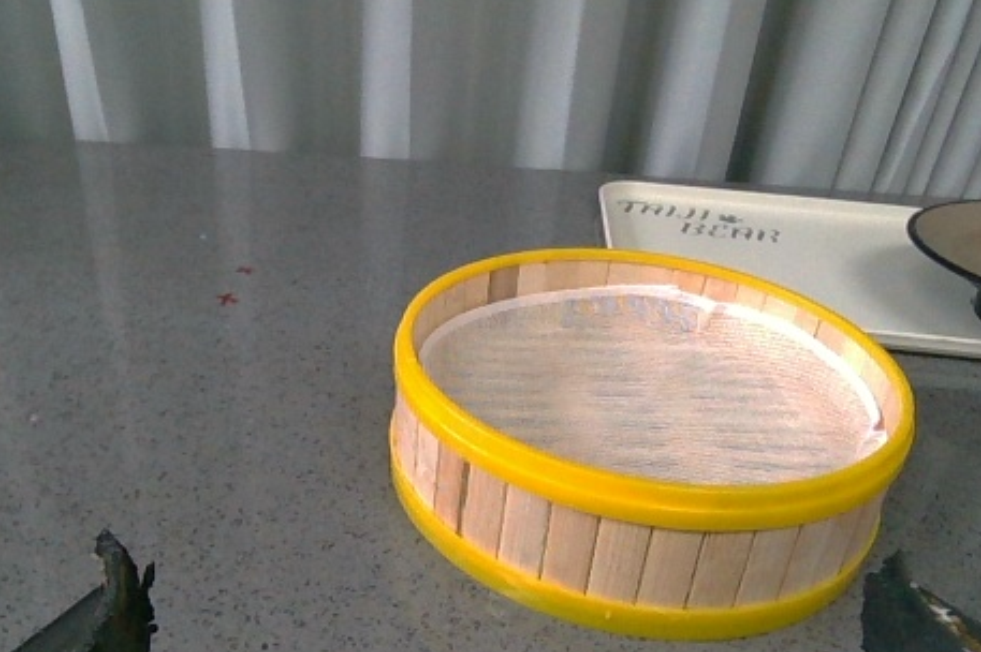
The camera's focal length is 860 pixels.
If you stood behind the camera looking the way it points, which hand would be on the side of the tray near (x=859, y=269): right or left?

Right

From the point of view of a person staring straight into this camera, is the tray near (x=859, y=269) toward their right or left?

Left

